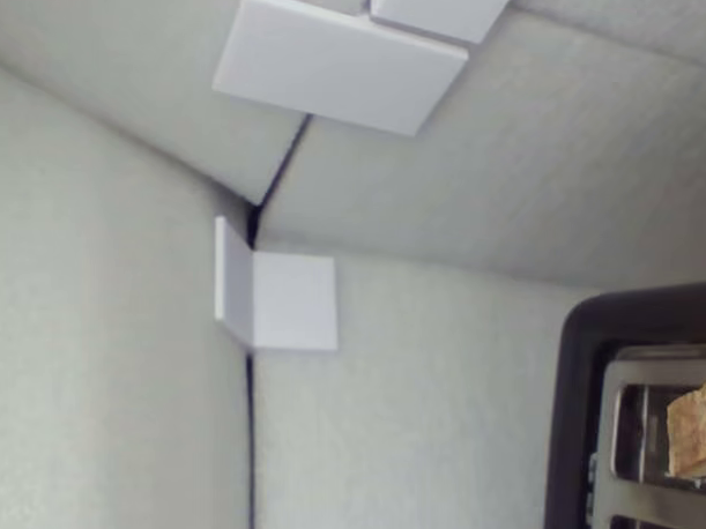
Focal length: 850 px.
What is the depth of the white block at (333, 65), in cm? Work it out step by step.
Physical size: about 12.1 cm
Edges: (228, 38), (443, 93)
Size in pixels = sqrt((443 - 228)^2 + (93 - 38)^2) = 222 px
Distance = focal length * physical size / size in pixels = 850 * 12.1 / 222 = 46.3 cm
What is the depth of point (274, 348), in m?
0.58
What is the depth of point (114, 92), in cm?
47.1
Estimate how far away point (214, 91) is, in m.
0.48
